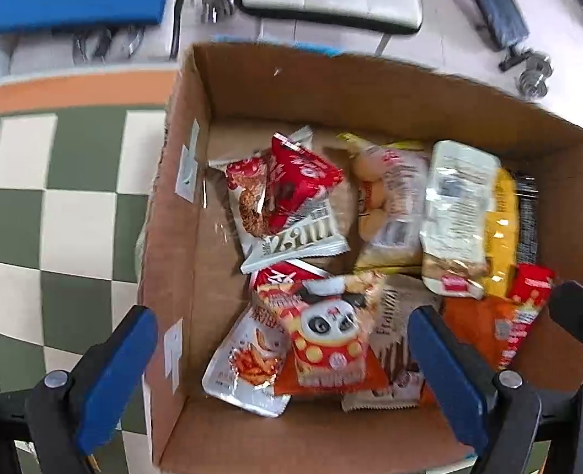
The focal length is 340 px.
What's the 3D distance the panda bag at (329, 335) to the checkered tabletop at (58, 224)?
About 9.2 inches
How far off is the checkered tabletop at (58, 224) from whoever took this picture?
About 9.5 inches
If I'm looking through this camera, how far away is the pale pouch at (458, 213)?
About 8.9 inches
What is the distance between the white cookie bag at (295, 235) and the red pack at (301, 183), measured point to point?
About 1.4 inches
